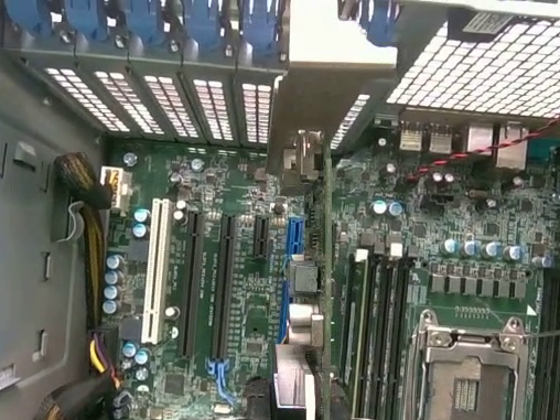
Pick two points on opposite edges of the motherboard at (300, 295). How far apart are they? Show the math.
True size: about 27.2 cm
Endpoints: (105, 294), (543, 297)
Size in the image = sqrt((543 - 105)^2 + (297 - 294)^2) = 438 px
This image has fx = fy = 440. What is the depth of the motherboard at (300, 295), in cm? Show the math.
Depth = focal length * true size / size in the image = 440 * 27.2 / 438 = 27.3 cm
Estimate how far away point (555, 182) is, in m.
0.27
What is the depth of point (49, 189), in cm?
20.7
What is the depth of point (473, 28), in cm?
13.6
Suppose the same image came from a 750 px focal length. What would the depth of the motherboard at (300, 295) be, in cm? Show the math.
Depth = focal length * true size / size in the image = 750 * 27.2 / 438 = 46.6 cm
